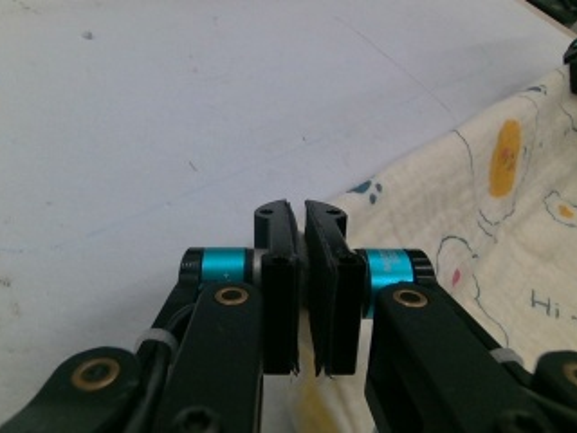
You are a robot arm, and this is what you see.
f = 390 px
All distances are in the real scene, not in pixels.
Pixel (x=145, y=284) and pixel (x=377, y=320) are nine centimetres apart.
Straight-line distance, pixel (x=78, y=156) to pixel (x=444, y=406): sixteen centimetres.
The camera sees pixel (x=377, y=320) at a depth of seven centimetres.
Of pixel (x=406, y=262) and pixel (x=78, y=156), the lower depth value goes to pixel (x=406, y=262).
